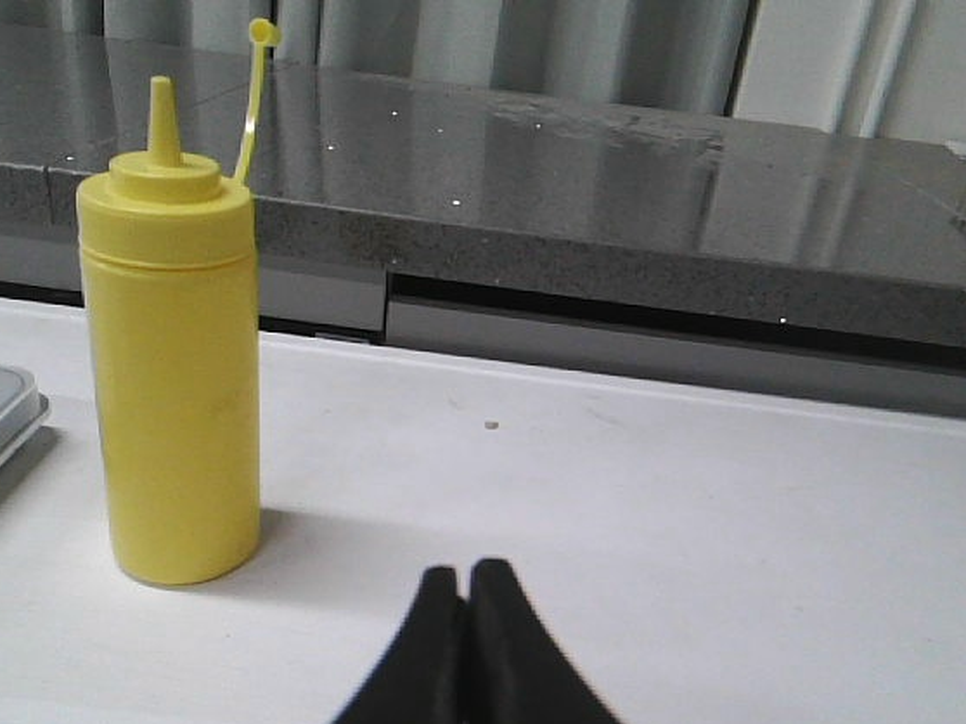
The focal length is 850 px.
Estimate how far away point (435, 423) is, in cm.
50.9
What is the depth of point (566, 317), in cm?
59.3
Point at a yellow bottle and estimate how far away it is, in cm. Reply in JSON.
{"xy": [165, 224], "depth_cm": 29.1}
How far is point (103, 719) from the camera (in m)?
0.30
